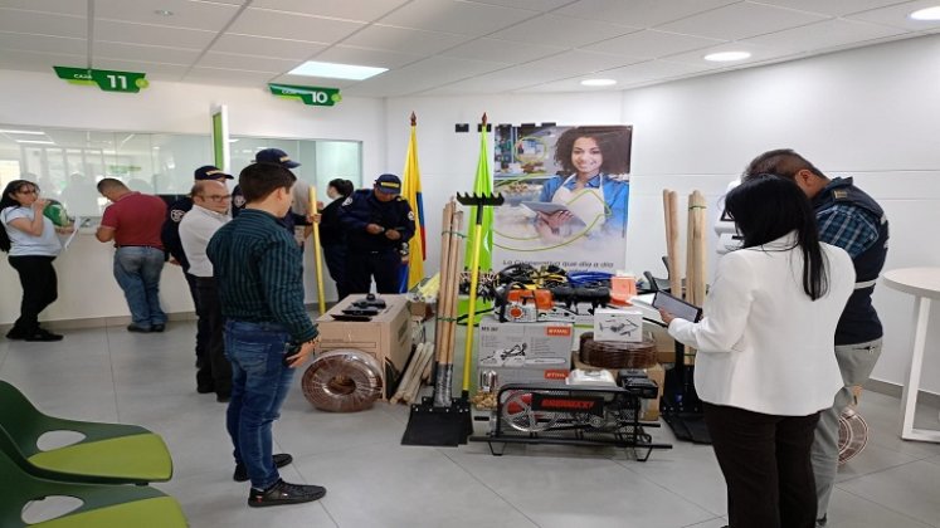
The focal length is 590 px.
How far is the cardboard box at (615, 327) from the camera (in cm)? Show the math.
Opposite edges: (593, 324), (643, 324)
Physical size ≈ 31.4 cm
Size in pixels = 643 - 593 = 50 px
Distance = focal length * physical size / size in pixels = 590 * 31.4 / 50 = 370.5 cm
